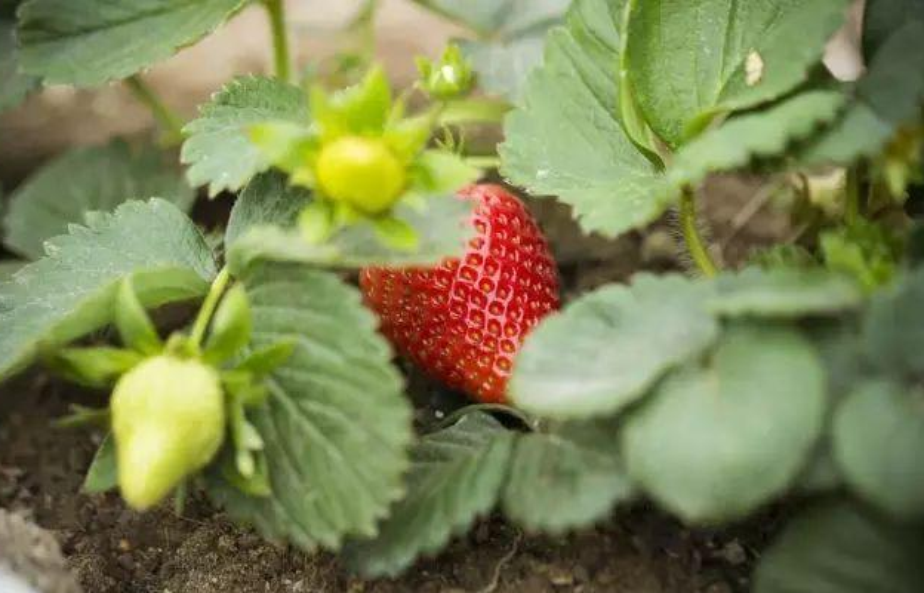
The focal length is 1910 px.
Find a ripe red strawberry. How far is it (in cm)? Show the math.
Pixel: (471, 298)
Endpoints: (418, 365), (535, 221)
Span in pixels = sqrt((535 - 418)^2 + (365 - 221)^2) = 186 px
Actual span: about 3.2 cm
Distance from the camera = focal length * actual span / span in pixels = 1910 * 3.2 / 186 = 32.9 cm
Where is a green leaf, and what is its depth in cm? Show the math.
Pixel: (322, 414)
Endpoints: (316, 272), (327, 547)
Span in pixels = sqrt((327 - 316)^2 + (547 - 272)^2) = 275 px
Actual span: about 4.2 cm
Distance from the camera = focal length * actual span / span in pixels = 1910 * 4.2 / 275 = 29.2 cm
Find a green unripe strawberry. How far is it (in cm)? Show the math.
Pixel: (165, 426)
Endpoints: (136, 509), (187, 360)
Span in pixels = sqrt((187 - 136)^2 + (509 - 360)^2) = 157 px
Actual span: about 2.3 cm
Distance from the camera = focal length * actual span / span in pixels = 1910 * 2.3 / 157 = 28.0 cm
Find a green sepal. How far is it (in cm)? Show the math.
Pixel: (92, 365)
Endpoints: (48, 365), (142, 359)
Span in pixels = sqrt((142 - 48)^2 + (365 - 359)^2) = 94 px
Actual span: about 1.5 cm
Distance from the camera = focal length * actual span / span in pixels = 1910 * 1.5 / 94 = 30.5 cm
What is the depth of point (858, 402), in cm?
26.1
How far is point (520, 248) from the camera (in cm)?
33.6
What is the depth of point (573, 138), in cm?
32.9
